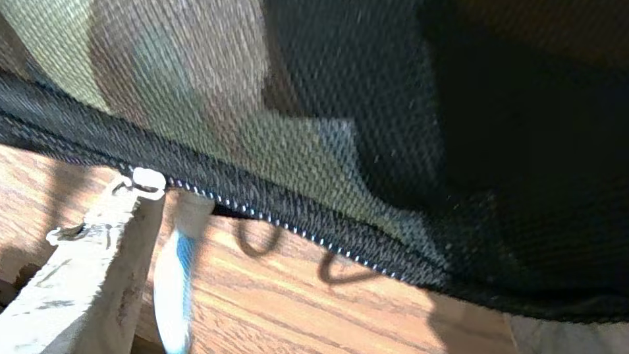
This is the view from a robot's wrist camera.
Query: How far is the spot at (74, 173) from me, looking through this camera? I need it in cm. Just the number.
Result: 26.1
Query: What depth would a depth sensor at the camera report for the spot at (281, 273)? I need it in cm. Just the number.
Result: 26.3
Query: I'd like the distance from the camera to the spot at (334, 302). I need it in cm. Just the number.
Result: 26.4
Query: depth of the spot at (243, 269)
I need it in cm. Just the number.
Result: 26.8
Query: Is the gap between the camera and the spot at (204, 270) smaller than 10 centimetres? Write 1 for yes and 0 for no.
Result: 0
Query: For this image, determine the depth of the spot at (334, 330). I need it in cm. Just the number.
Result: 27.3
